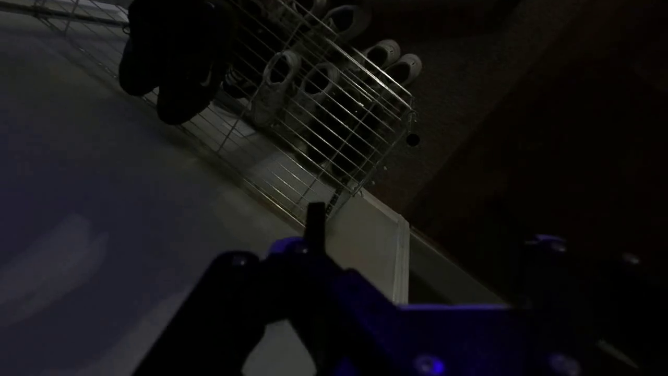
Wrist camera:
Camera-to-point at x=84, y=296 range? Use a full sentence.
The point at x=84, y=296 has a depth from the camera of 24.0 centimeters.
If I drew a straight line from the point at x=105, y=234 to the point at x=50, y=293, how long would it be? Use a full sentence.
From the point at x=105, y=234 to the point at x=50, y=293 it is 6.0 centimeters.
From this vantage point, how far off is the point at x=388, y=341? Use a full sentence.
The depth of the point at x=388, y=341 is 7.5 centimeters.
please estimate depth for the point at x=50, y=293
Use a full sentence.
The range from the camera to the point at x=50, y=293 is 22.9 centimeters.
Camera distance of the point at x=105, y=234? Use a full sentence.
The point at x=105, y=234 is at a depth of 28.2 centimeters.
